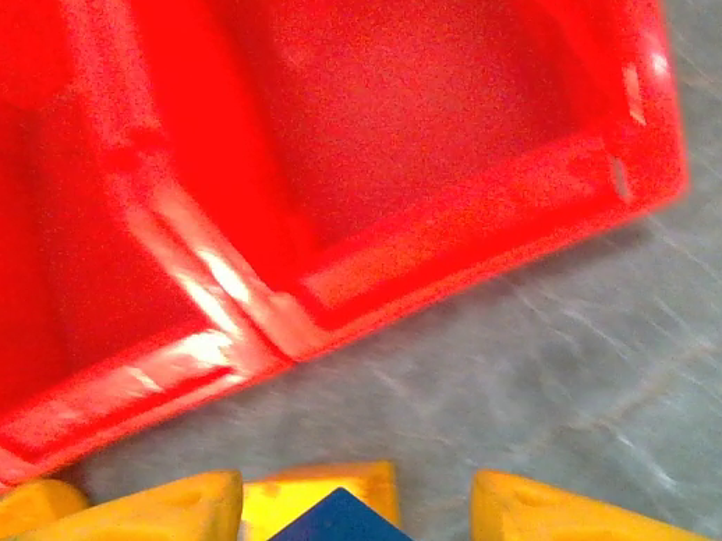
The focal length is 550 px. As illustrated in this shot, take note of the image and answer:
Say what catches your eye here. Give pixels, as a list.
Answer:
- yellow lego [319, 491]

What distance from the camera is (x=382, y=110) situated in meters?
0.20

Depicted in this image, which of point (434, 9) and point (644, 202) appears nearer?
point (644, 202)

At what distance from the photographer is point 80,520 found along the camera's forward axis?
0.229ft

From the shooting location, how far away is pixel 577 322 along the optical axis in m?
0.17

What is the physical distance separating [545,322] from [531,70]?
0.08m

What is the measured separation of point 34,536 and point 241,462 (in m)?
0.14

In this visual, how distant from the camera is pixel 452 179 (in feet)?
0.62

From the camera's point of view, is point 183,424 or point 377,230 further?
point 183,424

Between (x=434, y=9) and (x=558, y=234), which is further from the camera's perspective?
(x=434, y=9)

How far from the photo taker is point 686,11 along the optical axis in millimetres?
176

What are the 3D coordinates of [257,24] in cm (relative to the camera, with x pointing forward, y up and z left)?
(22.8, 10.1, 4.3)

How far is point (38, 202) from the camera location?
25.3 centimetres

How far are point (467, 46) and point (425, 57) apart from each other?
1.5cm

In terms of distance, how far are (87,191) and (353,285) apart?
156 mm

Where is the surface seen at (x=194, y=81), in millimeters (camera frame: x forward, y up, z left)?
(168, 58, 51)

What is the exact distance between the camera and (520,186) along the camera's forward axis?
140 mm

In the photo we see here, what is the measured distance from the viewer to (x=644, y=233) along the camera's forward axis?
168mm
